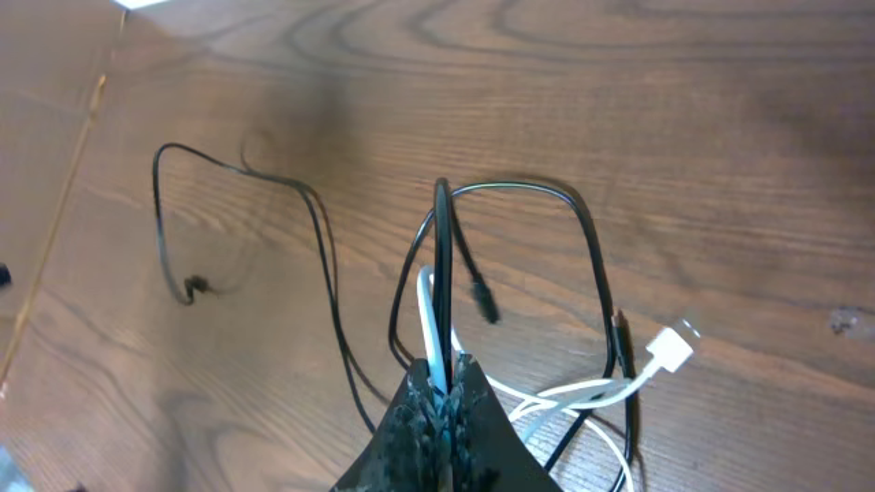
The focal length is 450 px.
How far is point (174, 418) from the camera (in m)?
0.51
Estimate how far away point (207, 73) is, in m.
0.62
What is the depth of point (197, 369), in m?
0.51
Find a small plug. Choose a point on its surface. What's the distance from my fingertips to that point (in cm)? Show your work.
Where the fingertips would meet: pixel (432, 406), depth ≈ 9.5 cm
Small plug: pixel (481, 293), depth ≈ 34.4 cm
Ahead = object depth − fingertip depth = 34.4 − 9.5 = 24.9 cm
Right of the fingertips ≈ 3.8 cm
Down from the fingertips ≈ 0.3 cm
Straight-line distance = √(ahead² + right² + down²) = √(24.9² + 3.8² + 0.3²) = 25.2 cm
